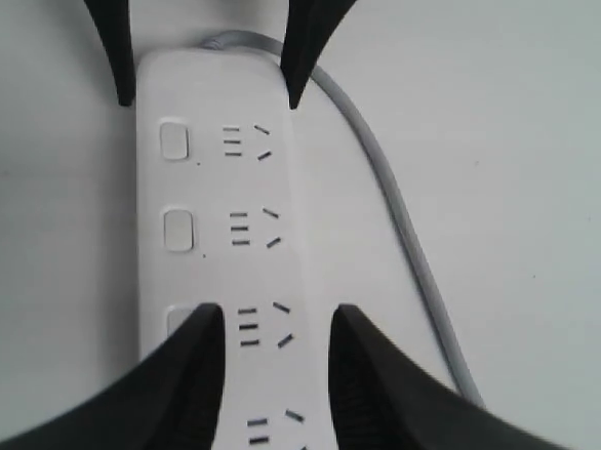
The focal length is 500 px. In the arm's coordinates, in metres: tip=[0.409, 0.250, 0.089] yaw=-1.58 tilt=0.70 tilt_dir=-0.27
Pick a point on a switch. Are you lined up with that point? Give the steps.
Switch: at (173, 313)
Going straight down, the gripper lands at: (228, 375)
Error right in the image ≈ -0.022 m
Error up in the image ≈ 0.022 m
Image right, in the arm's axes = (cos(yaw), sin(yaw)) = (cos(-1.58), sin(-1.58)) = (-0.009, -1.000)
Image up, in the arm's axes = (-sin(yaw), cos(yaw)) = (1.000, -0.009)
Move = error right · image right + error up · image up = -0.022 · (-0.009, -1.000) + 0.022 · (1.000, -0.009) = (0.022, 0.022) m
New position = tip + move = (0.409, 0.250) + (0.022, 0.022) = (0.431, 0.272) m
Length of the move = √(0.022² + 0.022²) = 0.031 m
Lined up (within 0.02 m)? 0.031 ≥ 0.02, so no
